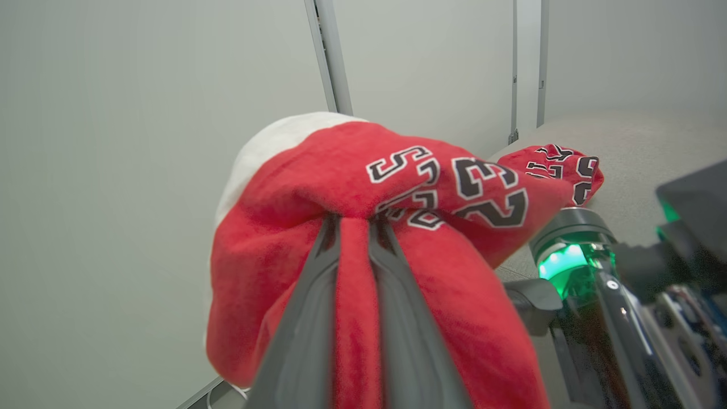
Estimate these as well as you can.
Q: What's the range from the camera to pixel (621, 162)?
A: 23.1 inches or so.
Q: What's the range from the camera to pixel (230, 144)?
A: 22.4 inches or so.
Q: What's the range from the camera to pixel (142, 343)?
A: 20.6 inches or so.
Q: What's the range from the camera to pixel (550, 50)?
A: 48.2 inches or so.
